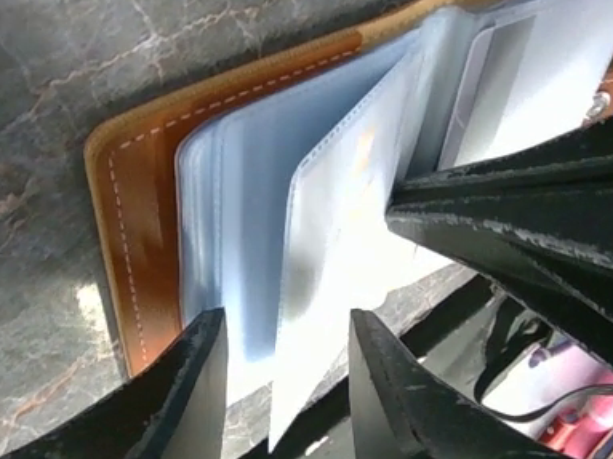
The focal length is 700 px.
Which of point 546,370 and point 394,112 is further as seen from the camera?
point 546,370

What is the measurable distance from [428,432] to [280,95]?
6.9 cm

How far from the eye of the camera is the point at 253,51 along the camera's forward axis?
0.412 feet

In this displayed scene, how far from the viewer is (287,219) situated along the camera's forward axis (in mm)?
134

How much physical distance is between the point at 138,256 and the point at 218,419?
34mm

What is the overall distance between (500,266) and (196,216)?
0.084m

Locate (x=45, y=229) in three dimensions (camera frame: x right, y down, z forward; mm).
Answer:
(-44, 0, 117)

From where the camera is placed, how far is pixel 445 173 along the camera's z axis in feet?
0.562

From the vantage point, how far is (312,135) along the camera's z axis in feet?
0.450

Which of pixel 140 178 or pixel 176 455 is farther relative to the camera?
pixel 140 178

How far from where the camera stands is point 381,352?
0.378 ft

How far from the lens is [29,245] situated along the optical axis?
0.116m

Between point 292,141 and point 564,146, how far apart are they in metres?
0.057

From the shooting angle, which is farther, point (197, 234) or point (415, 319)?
point (415, 319)

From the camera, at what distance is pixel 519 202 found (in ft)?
0.485

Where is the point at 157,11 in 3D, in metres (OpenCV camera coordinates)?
(-0.023, -0.034, 0.107)

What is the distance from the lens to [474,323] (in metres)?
0.313
